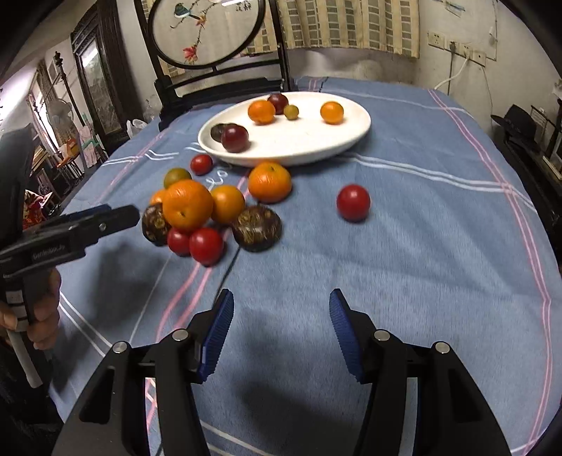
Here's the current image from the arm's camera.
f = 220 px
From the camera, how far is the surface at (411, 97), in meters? 0.386 meters
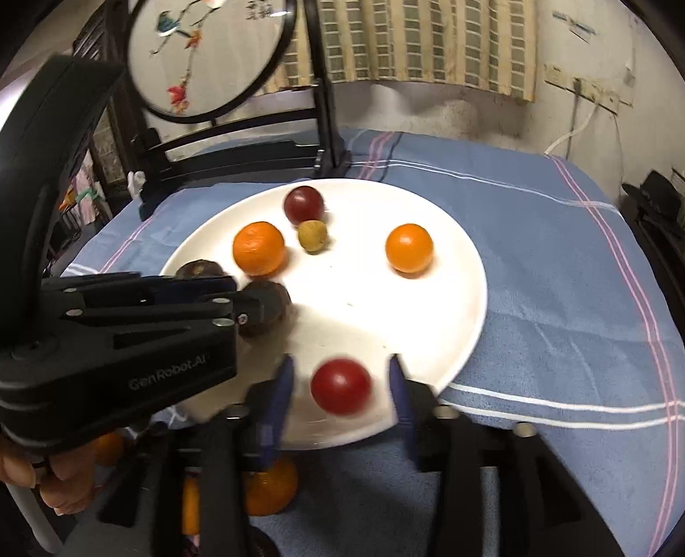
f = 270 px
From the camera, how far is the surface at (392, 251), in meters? 0.197 meters
